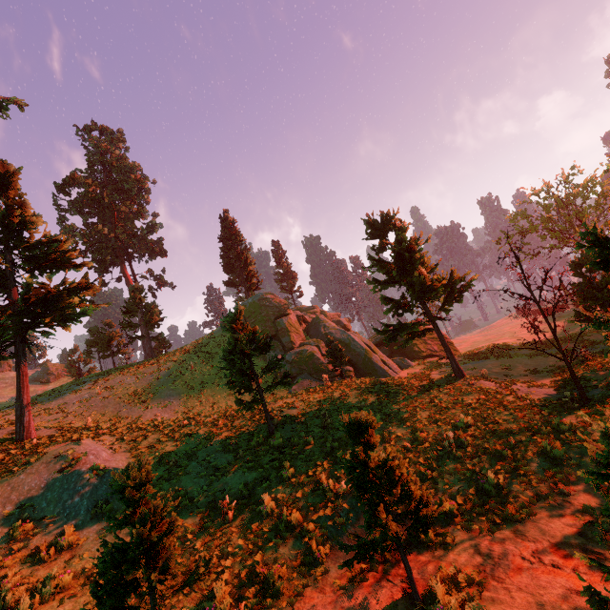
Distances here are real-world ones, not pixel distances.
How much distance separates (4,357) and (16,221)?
7.68 meters

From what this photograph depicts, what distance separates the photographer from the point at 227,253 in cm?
4209

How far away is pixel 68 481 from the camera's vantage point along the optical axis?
10.8m

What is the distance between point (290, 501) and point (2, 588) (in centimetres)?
701

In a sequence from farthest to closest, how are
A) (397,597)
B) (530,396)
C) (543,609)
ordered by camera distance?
(530,396) → (397,597) → (543,609)

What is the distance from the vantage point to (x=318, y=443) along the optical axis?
13.0m

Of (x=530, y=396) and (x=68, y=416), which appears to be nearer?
(x=530, y=396)

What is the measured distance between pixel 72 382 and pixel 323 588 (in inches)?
1309

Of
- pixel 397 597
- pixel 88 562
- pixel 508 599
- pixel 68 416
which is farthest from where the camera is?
pixel 68 416

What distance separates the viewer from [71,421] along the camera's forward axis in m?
22.0

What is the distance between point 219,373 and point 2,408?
62.4 feet

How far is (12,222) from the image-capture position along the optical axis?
17.3 m

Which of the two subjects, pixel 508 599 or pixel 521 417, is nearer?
pixel 508 599

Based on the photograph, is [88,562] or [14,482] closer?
[88,562]

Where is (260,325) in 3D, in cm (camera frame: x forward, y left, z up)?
(2956, 430, -199)

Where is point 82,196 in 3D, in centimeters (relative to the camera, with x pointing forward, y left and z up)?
(4659, 3400, 1653)

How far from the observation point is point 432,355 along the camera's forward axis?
3234cm

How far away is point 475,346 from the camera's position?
124ft

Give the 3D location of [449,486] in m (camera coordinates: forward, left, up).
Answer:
(9.15, -4.33, -5.45)

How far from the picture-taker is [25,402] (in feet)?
53.0

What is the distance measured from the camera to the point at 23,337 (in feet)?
55.2

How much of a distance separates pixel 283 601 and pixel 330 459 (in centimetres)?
480

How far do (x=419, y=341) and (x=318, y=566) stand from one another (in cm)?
2805
